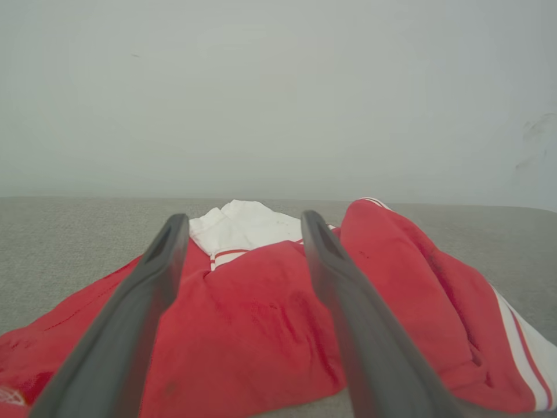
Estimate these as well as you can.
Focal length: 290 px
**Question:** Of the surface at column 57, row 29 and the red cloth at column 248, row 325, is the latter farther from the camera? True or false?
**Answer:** false

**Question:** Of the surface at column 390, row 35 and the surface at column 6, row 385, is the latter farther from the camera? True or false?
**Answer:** false

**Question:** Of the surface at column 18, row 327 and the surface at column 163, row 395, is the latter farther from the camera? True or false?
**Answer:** false

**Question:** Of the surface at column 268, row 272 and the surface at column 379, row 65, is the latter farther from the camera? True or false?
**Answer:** true

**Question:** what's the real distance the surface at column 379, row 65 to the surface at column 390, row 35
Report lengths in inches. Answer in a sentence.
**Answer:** Going straight from the surface at column 379, row 65 to the surface at column 390, row 35 covers 1.9 inches.

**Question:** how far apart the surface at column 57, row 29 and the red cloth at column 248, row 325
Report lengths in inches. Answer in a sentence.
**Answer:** Measured point to point, the surface at column 57, row 29 and the red cloth at column 248, row 325 are 19.6 inches apart.

